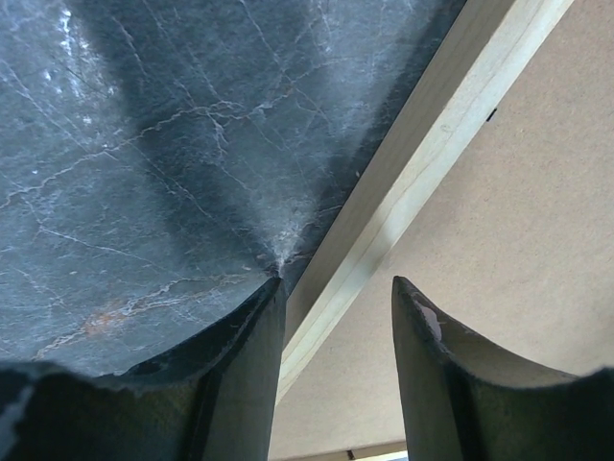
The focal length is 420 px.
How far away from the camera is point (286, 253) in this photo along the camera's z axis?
14.7 cm

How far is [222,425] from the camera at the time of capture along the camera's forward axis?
0.070m

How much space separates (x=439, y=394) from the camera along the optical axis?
0.073 metres

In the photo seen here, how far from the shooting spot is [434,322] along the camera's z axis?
0.096 m

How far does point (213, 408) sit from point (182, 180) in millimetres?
68

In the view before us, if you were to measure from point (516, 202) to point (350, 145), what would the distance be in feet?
0.235

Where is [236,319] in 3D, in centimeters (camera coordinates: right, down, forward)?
(-1.7, 2.2, 10.2)

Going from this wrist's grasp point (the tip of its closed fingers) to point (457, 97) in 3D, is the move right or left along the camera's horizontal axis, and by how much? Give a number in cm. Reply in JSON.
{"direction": "right", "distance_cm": 2.7}

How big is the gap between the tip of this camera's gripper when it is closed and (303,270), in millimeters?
14

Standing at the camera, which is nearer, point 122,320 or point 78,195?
point 78,195

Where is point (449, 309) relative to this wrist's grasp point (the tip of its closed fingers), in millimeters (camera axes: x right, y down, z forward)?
(56, 18, 42)

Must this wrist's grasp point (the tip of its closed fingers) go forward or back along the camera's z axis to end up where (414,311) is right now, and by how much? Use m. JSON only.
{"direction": "back", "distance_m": 0.046}

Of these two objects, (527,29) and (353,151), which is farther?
(353,151)

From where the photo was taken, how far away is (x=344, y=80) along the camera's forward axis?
106 millimetres

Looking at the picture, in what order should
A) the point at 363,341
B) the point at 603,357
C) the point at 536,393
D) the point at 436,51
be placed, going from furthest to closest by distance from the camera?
1. the point at 603,357
2. the point at 363,341
3. the point at 436,51
4. the point at 536,393

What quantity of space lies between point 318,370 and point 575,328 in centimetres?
17.3

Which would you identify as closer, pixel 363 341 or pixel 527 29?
pixel 527 29

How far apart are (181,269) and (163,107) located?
5.7cm

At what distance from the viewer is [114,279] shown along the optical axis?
0.135 meters

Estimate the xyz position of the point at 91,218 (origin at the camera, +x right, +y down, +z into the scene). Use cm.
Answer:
(-5.8, -0.3, 11.8)

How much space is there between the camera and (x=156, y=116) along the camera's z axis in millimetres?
102

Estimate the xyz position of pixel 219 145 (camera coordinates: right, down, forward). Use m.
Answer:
(-0.023, -0.022, 0.111)

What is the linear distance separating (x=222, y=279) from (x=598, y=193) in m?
0.155

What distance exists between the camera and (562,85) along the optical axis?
0.396 feet

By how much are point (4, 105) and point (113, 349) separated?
0.319 feet

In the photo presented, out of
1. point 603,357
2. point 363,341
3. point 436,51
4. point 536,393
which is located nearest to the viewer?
point 536,393

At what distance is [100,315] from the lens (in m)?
0.145
